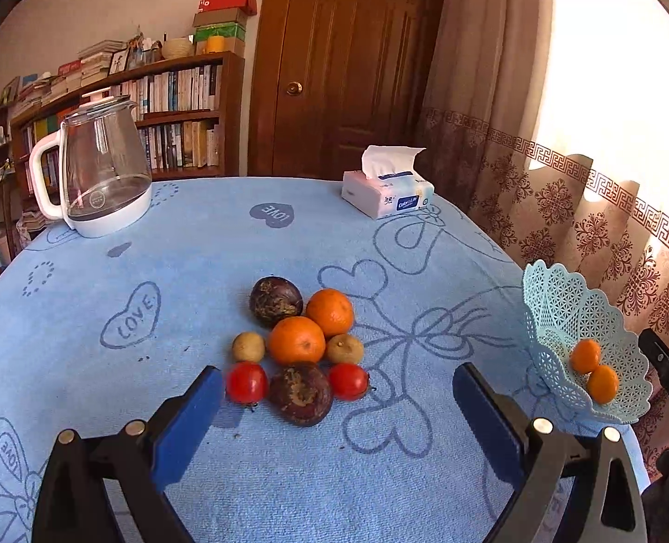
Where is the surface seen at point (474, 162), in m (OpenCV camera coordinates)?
(0.517, -0.413, 0.913)

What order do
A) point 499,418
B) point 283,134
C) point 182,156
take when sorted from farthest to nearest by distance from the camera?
point 283,134 > point 182,156 > point 499,418

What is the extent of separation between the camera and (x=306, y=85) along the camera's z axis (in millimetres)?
1119

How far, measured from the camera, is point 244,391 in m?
0.161

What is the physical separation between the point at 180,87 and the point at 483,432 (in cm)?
140.0

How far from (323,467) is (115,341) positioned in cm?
19.4

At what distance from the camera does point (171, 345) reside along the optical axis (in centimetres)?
19.6

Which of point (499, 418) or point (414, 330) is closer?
point (499, 418)

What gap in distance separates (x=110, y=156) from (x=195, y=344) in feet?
0.999

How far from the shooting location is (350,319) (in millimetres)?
221

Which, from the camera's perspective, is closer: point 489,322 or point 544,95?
point 489,322

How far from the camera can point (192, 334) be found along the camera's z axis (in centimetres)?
20.8

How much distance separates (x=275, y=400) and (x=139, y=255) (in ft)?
0.792

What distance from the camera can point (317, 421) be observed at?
0.160 m

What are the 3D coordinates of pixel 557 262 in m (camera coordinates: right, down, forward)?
(0.549, -0.030, 0.546)

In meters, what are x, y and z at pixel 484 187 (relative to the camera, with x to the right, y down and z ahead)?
(0.567, -0.326, 0.940)

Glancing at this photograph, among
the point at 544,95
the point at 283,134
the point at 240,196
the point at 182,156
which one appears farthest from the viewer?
the point at 283,134

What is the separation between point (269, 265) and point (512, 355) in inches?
10.32

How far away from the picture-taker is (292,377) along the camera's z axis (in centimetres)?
16.8

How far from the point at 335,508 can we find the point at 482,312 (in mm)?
240

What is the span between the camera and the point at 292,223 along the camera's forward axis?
368 mm

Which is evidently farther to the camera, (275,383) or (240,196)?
(240,196)

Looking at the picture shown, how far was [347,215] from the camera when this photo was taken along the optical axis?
409 millimetres
